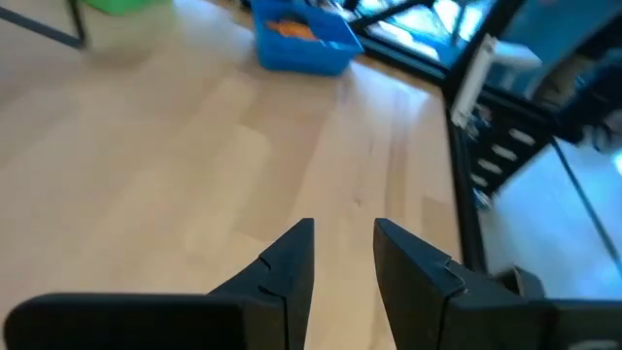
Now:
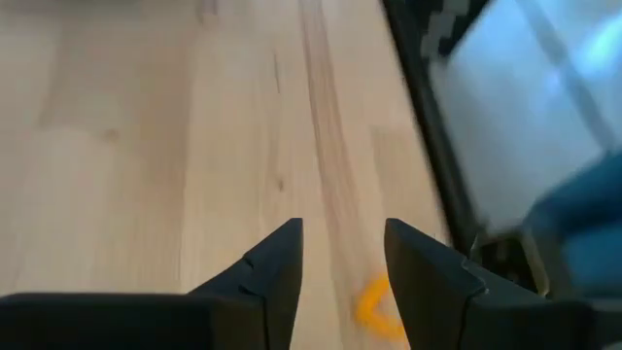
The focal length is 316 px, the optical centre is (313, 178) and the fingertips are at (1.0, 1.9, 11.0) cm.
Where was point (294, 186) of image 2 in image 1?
[368, 206]
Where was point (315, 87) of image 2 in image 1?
[392, 161]
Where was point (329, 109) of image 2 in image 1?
[399, 176]
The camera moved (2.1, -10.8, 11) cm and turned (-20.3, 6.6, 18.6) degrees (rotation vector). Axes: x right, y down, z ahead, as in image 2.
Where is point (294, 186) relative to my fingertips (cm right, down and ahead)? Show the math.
Match in image 1: (368, 206)
Lens distortion: small
Without the rotation = (368, 206) rotated by (20.3, -6.6, -18.6) degrees = (320, 80)
Shift in y = 80 - 186 = -106 px
Pixels from centre = 80 - 178 = -98 px
Depth = (focal length · move down - pixels from centre · move ahead) / shift = (316 · (-10.8) - (-98) · 11) / (-106) = (-3412.8 - (-1078)) / (-106) = -2334.8 / (-106) = 22.0 cm
Right of the camera = (x - centre x) · depth / focal length = (294 - 313) · 22.0 / 316 = -1.3 cm
Down from the camera = (y - centre y) · depth / focal length = (186 - 178) · 22.0 / 316 = 0.6 cm
From the fingertips = (right, down, depth) - fingertips = (-1.3, 0.6, 22.0) - (1.0, 1.9, 11.0) = (-2.3, -1.3, 11.0) cm
Is that point where the fingertips would close? no
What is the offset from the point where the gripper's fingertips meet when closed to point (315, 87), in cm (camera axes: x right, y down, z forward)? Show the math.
Match in image 1: (392, 161)
Lens distortion: small
Without the rotation = (392, 161) rotated by (20.3, -6.6, -18.6) degrees = (331, 24)
Shift in y = 24 - 87 = -63 px
Pixels from centre = 24 - 178 = -154 px
Depth = (focal length · move down - pixels from centre · move ahead) / shift = (316 · (-10.8) - (-154) · 11) / (-63) = (-3412.8 - (-1694)) / (-63) = -1718.8 / (-63) = 27.3 cm
Right of the camera = (x - centre x) · depth / focal length = (315 - 313) · 27.3 / 316 = 0.2 cm
Down from the camera = (y - centre y) · depth / focal length = (87 - 178) · 27.3 / 316 = -7.9 cm
From the fingertips = (right, down, depth) - fingertips = (0.2, -7.9, 27.3) - (1.0, 1.9, 11.0) = (-0.8, -9.8, 16.3) cm
Is that point where the fingertips would close? no
